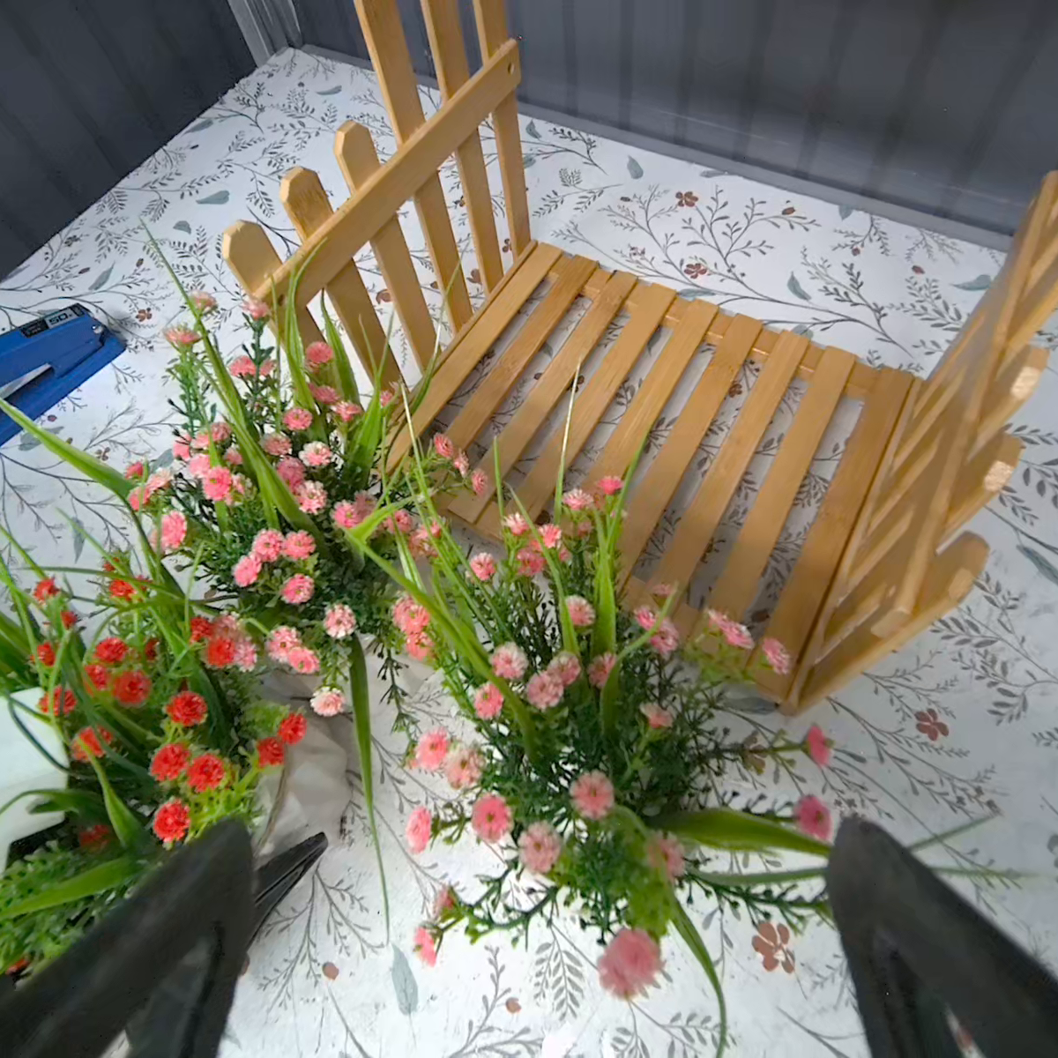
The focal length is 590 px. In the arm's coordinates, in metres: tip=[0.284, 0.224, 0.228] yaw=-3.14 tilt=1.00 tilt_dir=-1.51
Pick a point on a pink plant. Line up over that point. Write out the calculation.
Pink plant: pixel (591, 791)
Where the gripper would land: (579, 874)
Gap right in the picture ≈ 0.004 m
Gap up in the picture ≈ 0.017 m
Picture right, in the arm's axes = (cos(yaw), sin(yaw)) = (cos(-3.14), sin(-3.14)) = (-1.000, -0.002)
Picture up, in the arm's axes = (-sin(yaw), cos(yaw)) = (0.002, -1.000)
Move = gap right × picture right + gap up × picture up = 0.004 × (-1.000, -0.002) + 0.017 × (0.002, -1.000) = (-0.004, -0.017) m
Target = tip + move = (0.284, 0.224) + (-0.004, -0.017) = (0.280, 0.207) m
Distance to move = √((-0.004)² + (-0.017)²) = 0.017 m
Lined up before the move (within 0.02 m)? 0.017 < 0.02, so yes
